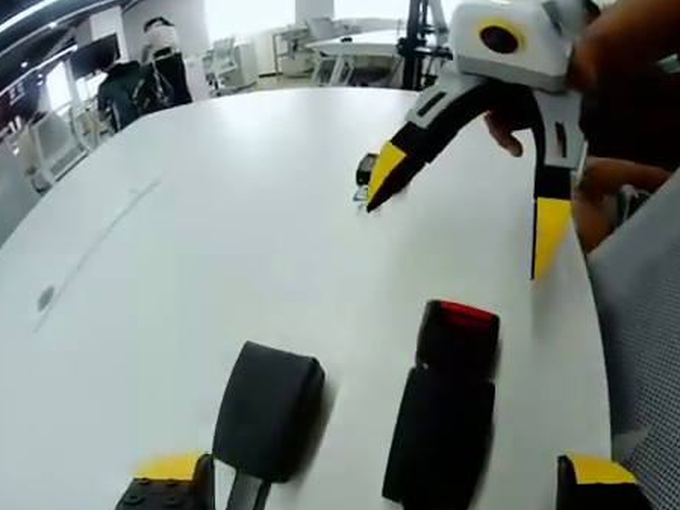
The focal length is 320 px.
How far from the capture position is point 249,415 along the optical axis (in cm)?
14.9

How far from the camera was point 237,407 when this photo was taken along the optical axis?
0.15m

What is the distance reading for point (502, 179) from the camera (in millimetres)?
346

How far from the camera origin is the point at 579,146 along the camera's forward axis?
153 mm

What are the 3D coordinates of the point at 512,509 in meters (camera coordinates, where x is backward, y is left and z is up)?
(-0.115, -0.091, -0.137)

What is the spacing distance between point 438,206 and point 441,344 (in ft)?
0.56

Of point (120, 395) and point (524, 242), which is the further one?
point (524, 242)

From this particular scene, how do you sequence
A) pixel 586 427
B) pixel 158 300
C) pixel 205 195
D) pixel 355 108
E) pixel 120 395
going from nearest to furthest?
pixel 586 427
pixel 120 395
pixel 158 300
pixel 205 195
pixel 355 108

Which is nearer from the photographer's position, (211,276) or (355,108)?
(211,276)

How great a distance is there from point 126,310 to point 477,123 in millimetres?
563

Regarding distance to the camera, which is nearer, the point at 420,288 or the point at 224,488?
the point at 224,488

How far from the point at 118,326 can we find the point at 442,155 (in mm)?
410

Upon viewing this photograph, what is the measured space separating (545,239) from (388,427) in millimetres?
144

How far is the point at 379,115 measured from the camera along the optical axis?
0.51 metres

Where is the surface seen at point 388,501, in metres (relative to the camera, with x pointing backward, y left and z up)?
(-0.131, -0.022, -0.128)

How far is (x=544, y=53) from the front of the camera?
5.29 inches

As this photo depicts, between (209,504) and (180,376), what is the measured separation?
0.477 feet

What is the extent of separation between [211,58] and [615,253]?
178.31 inches

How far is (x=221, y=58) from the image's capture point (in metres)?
3.51

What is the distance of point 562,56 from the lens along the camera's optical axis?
0.425 ft

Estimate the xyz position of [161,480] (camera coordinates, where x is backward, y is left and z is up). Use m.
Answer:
(-0.065, 0.055, -0.061)

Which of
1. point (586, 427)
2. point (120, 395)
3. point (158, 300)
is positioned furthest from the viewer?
point (158, 300)

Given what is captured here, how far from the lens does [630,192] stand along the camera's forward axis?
1.903 feet
